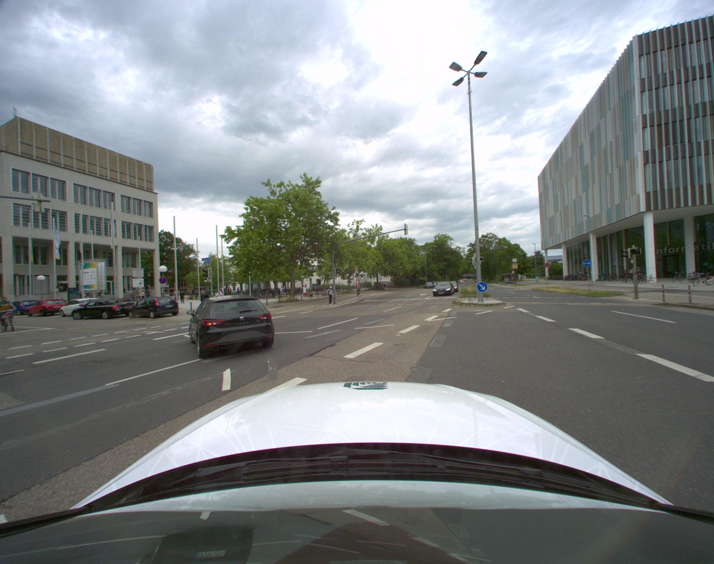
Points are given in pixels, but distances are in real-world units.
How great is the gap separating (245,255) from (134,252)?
1683 inches

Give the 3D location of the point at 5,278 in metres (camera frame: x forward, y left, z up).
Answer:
(38.53, 51.49, 0.34)

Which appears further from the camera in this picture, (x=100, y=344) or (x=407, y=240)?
(x=407, y=240)

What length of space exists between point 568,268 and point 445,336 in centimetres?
6487

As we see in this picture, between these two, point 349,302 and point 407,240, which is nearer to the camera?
point 349,302

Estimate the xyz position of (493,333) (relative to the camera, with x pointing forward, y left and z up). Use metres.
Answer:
(7.52, -3.70, -1.48)

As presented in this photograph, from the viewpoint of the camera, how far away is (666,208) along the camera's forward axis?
1166 inches

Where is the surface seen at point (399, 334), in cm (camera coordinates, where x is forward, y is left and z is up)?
(792, -109, -159)

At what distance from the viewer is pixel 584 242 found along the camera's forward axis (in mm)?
57946

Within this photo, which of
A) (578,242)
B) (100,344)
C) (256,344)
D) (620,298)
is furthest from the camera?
(578,242)

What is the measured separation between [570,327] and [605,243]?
56.5 metres

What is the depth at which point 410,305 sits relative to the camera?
59.4ft

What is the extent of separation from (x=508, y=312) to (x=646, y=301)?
32.3 ft

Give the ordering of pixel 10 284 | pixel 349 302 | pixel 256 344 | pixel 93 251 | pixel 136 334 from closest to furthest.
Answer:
pixel 256 344, pixel 136 334, pixel 349 302, pixel 10 284, pixel 93 251

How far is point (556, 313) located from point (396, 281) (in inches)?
2063

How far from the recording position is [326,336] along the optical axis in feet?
27.8

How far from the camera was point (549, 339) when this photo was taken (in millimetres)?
6508

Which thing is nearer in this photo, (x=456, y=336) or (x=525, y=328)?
(x=456, y=336)

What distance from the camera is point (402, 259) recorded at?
52.1 meters

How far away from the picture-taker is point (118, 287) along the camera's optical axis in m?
42.2

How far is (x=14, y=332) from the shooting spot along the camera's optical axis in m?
14.1

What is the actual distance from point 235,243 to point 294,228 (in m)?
5.50

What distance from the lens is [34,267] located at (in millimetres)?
37585
